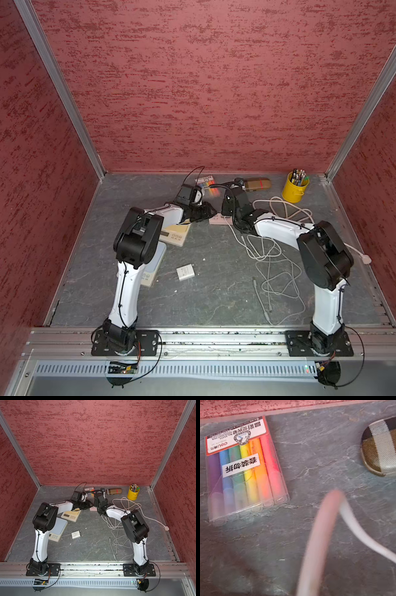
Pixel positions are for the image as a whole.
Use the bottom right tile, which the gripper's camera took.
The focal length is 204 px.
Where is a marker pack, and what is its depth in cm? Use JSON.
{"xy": [245, 469], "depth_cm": 26.0}
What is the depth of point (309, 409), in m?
0.312
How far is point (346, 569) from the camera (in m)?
0.198
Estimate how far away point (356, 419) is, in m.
0.286
